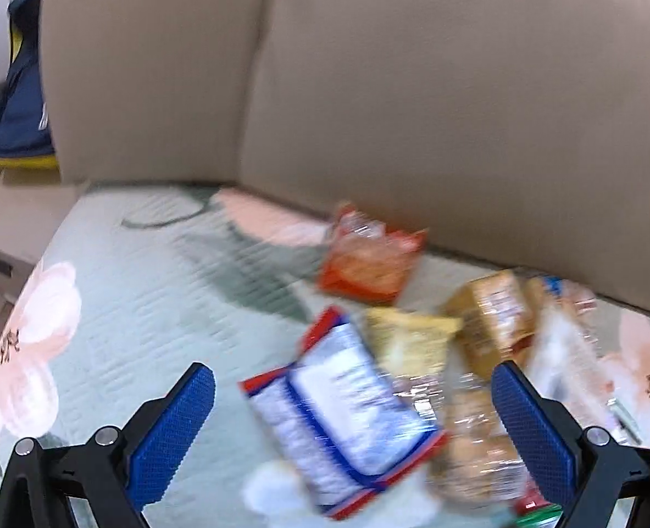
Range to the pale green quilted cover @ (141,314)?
23.5 cm.
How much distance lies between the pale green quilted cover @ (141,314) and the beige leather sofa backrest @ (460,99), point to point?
27.3 cm.
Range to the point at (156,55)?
19.6 cm.
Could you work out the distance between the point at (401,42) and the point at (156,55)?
17.5 cm.
